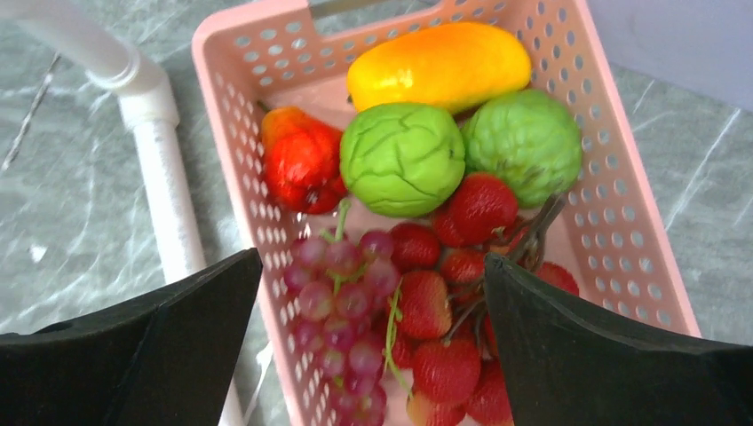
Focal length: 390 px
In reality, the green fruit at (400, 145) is 6.7cm wide.
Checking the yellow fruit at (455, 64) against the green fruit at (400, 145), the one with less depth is the green fruit.
